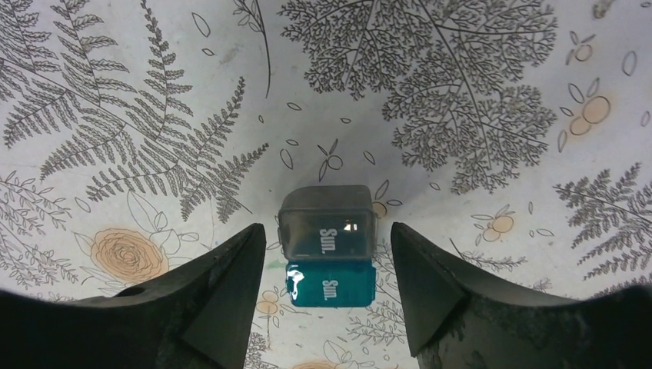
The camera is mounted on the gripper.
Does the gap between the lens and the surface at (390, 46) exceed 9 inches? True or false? False.
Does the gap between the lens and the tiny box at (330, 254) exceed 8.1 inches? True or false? False.
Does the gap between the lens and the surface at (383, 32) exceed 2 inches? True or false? True.
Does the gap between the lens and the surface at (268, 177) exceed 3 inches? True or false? True.
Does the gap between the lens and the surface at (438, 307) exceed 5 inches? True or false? False.
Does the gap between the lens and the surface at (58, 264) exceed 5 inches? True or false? True.
